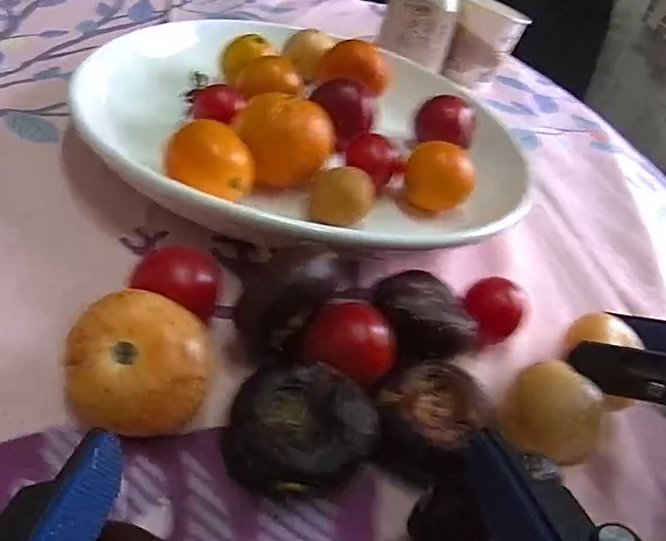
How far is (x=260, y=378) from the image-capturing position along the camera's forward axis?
143 mm

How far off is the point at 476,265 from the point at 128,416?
18.1 cm

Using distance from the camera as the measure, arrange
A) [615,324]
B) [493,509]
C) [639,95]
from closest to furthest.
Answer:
[493,509], [615,324], [639,95]

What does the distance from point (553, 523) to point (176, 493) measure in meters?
0.102

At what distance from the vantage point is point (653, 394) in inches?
5.94

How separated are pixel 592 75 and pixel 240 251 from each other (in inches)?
63.48

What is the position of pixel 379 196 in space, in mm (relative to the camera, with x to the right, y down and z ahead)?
(23, -37, 254)

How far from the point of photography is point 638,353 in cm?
16.1

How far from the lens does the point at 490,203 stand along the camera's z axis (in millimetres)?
262

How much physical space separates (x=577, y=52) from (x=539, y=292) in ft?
4.716

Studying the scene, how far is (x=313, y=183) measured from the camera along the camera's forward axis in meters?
0.217

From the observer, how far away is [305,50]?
0.325 m

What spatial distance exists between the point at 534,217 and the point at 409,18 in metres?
0.215

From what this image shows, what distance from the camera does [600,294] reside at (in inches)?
10.29

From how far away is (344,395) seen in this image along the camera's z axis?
141 mm

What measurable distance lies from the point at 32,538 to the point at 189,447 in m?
0.078

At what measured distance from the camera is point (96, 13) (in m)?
0.391

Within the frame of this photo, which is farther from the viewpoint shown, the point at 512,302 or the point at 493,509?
the point at 512,302

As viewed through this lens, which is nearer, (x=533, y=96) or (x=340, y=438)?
(x=340, y=438)

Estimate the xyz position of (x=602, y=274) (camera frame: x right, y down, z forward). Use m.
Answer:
(0.162, 0.000, 0.277)

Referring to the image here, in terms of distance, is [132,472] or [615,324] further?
[615,324]

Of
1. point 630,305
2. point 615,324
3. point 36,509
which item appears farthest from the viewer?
point 630,305

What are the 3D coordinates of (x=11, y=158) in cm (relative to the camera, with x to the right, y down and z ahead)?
(-16.0, -5.9, 21.6)
